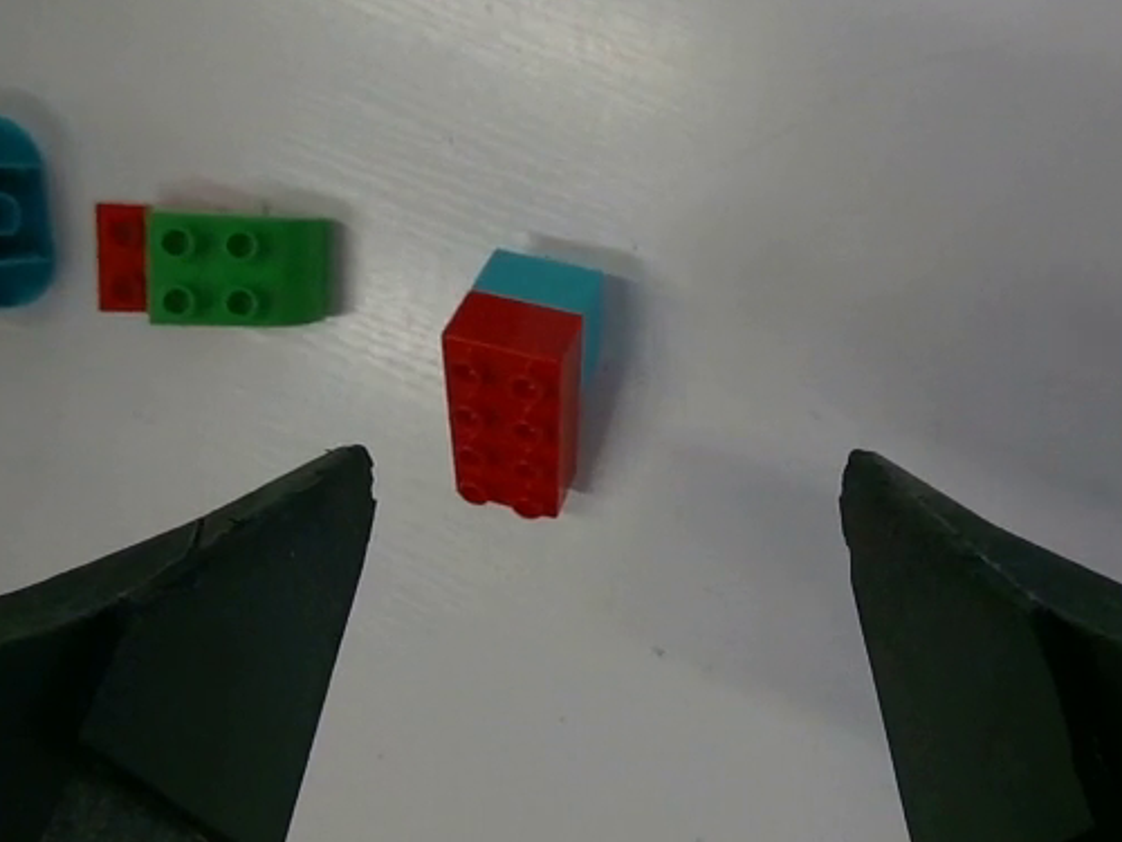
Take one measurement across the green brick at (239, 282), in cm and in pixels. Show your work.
Physical size: about 2.9 cm
Opposite edges: (238, 324), (241, 216)
Size in pixels = sqrt((241 - 238)^2 + (324 - 216)^2) = 108 px
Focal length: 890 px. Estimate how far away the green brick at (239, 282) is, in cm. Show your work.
Depth = focal length * physical size / size in pixels = 890 * 2.9 / 108 = 23.9 cm
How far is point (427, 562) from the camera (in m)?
0.278
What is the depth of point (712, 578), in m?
0.262
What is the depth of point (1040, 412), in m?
0.236
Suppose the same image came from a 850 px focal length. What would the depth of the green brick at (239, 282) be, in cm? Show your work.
Depth = focal length * physical size / size in pixels = 850 * 2.9 / 108 = 22.8 cm
